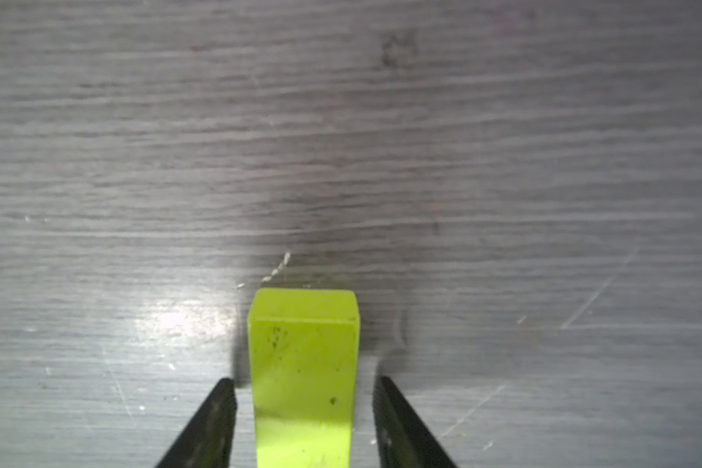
How does the arm need to move the fingertips, in the gripper frame, to reach the single lime green block at (302, 350)?
Answer: Looks like 0 centimetres left, 3 centimetres up and 1 centimetre back.
